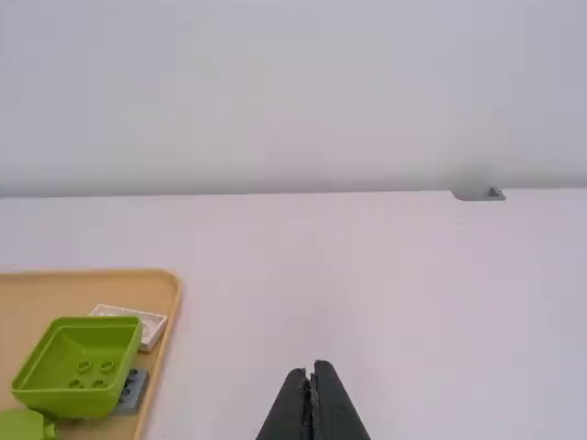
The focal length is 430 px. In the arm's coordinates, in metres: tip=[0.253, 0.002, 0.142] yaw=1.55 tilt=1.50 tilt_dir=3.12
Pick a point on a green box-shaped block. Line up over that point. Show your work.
Green box-shaped block: pixel (79, 367)
Going straight down, the gripper lands: below the picture
Offset right in the picture ≈ -0.155 m
Offset up in the picture ≈ 0.136 m
Picture right, in the arm's axes = (cos(yaw), sin(yaw)) = (cos(1.55), sin(1.55)) = (0.021, 1.000)
Picture up, in the arm's axes = (-sin(yaw), cos(yaw)) = (-1.000, 0.021)
Move = offset right · picture right + offset up · picture up = -0.155 · (0.021, 1.000) + 0.136 · (-1.000, 0.021) = (-0.139, -0.152) m
Target = tip + move = (0.253, 0.002) + (-0.139, -0.152) = (0.114, -0.150) m
Length of the move = √((-0.139)² + (-0.152)²) = 0.206 m
Lined up before moving (within 0.02 m)? 0.206 ≥ 0.02, so no
